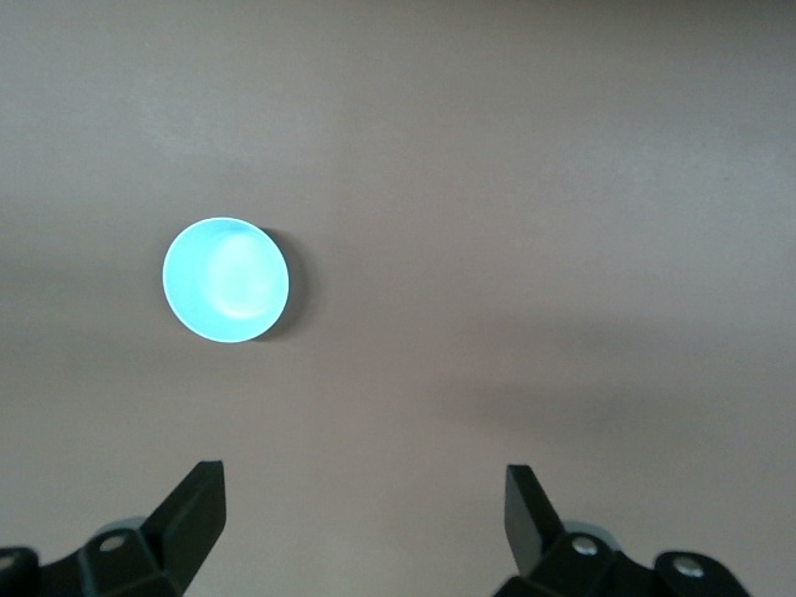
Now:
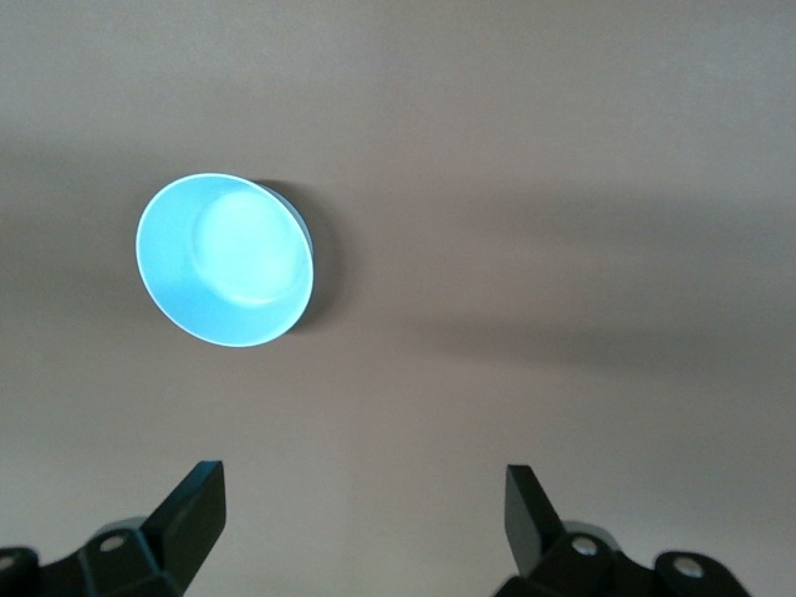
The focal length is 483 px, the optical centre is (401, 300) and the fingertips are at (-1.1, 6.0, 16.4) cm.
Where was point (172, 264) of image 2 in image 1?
[187, 281]
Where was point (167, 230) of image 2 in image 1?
[186, 257]
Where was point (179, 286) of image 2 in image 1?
[189, 297]
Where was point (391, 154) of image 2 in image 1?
[346, 214]
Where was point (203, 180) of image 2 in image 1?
[217, 222]
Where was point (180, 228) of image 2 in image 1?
[195, 256]
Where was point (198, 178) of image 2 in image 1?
[214, 220]
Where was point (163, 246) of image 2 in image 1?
[182, 268]
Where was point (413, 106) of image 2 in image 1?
[362, 184]
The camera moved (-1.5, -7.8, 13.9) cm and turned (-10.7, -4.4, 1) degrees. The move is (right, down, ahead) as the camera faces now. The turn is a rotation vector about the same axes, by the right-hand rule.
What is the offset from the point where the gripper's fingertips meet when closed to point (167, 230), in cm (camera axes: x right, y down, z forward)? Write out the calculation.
Match in image 1: (186, 257)
Lens distortion: small
Without the rotation = (186, 257) rotated by (10.7, 4.4, -1) degrees = (221, 170)
Disparity in y = 170 - 230 = -60 px
Pixels from centre = 170 - 300 = -130 px
Depth = (focal length * move down - pixels from centre * move ahead) / disparity = (483 * (-7.8) - (-130) * 13.9) / (-60) = (-3767.4 - (-1807)) / (-60) = -1960.4 / (-60) = 32.7 cm
Right of the camera: about -16.0 cm
Down from the camera: about -4.8 cm
From the fingertips = (right, down, depth) - fingertips = (-16.0, -4.8, 32.7) - (-1.1, 6.0, 16.4) = (-14.9, -10.8, 16.3) cm
Would the fingertips close on that exact spot? no
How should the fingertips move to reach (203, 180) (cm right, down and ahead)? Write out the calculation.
Match in image 1: (217, 222)
Lens distortion: small
Without the rotation = (217, 222) rotated by (10.7, 4.4, -1) degrees = (249, 132)
Disparity in y = 132 - 180 = -48 px
Pixels from centre = 132 - 300 = -168 px
Depth = (focal length * move down - pixels from centre * move ahead) / disparity = (483 * (-7.8) - (-168) * 13.9) / (-48) = (-3767.4 - (-2335.2)) / (-48) = -1432.2 / (-48) = 29.8 cm
Right of the camera = (x - centre x) * depth / focal length = (203 - 401) * 29.8 / 483 = -12.2 cm
Down from the camera = (y - centre y) * depth / focal length = (180 - 300) * 29.8 / 483 = -7.4 cm
From the fingertips = (right, down, depth) - fingertips = (-12.2, -7.4, 29.8) - (-1.1, 6.0, 16.4) = (-11.1, -13.4, 13.4) cm
Would the fingertips close on that exact spot? no
